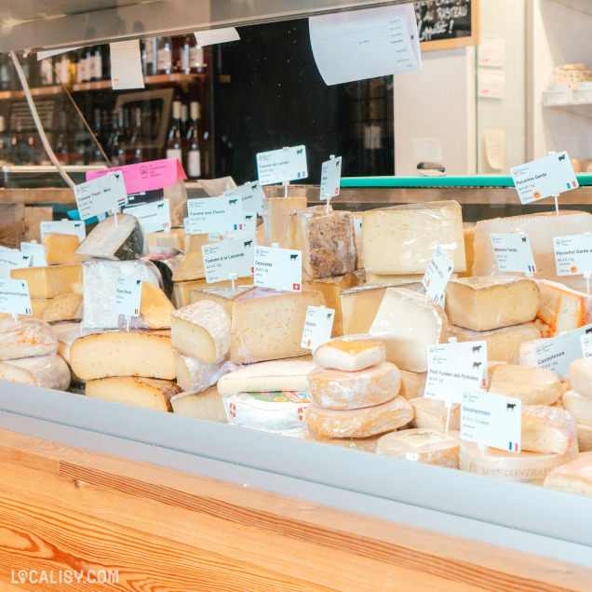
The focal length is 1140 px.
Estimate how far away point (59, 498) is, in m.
1.622
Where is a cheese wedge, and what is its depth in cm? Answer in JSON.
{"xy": [123, 355], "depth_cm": 187.2}
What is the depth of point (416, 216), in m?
1.874
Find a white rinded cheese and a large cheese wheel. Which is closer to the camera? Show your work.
White rinded cheese: pixel (412, 236), depth ≈ 187.4 cm
Large cheese wheel: pixel (359, 419), depth ≈ 153.7 cm
Compare the depths: 153.7 < 187.4
Closer: large cheese wheel
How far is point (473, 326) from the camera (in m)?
1.742
